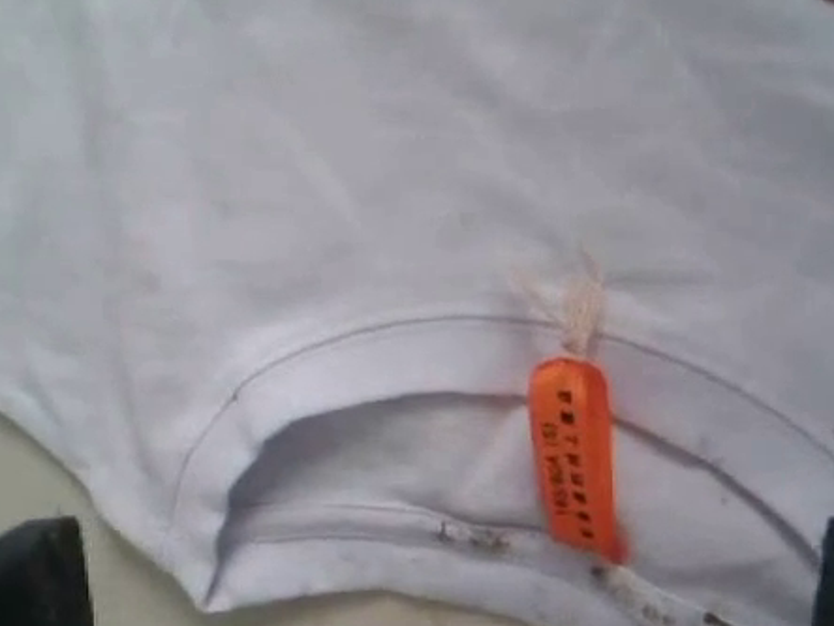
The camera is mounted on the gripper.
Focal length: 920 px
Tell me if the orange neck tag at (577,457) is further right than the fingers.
yes
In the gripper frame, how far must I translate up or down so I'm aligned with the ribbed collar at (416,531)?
down 5.8 centimetres
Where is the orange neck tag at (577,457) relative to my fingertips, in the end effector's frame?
right 2.7 centimetres, down 2.5 centimetres and forward 8.1 centimetres
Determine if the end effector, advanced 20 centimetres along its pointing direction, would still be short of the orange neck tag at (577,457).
no
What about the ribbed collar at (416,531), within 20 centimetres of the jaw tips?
yes
